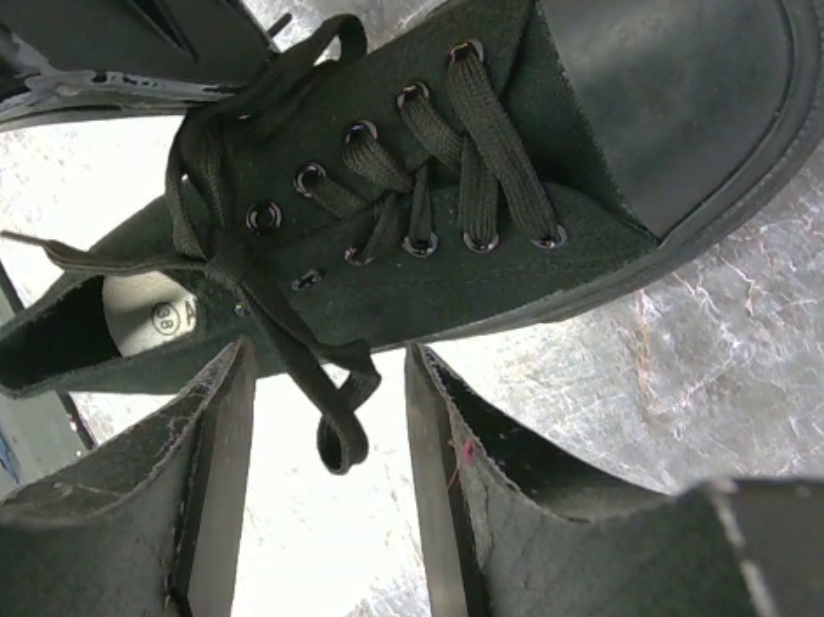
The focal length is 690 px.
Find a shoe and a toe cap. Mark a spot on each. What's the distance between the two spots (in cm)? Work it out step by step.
Shoe: at (502, 170), depth ≈ 15.6 cm
Toe cap: at (669, 34), depth ≈ 13.6 cm
Difference in the image plane ≈ 3.8 cm
Depth difference = 15.6 - 13.6 = 2.0 cm
Total distance = √(difference in the image plane² + depth difference²) = √(3.8² + 2.0²) = 4.3 cm
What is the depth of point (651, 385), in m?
0.20
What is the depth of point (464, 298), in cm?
18.5
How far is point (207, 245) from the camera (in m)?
0.17
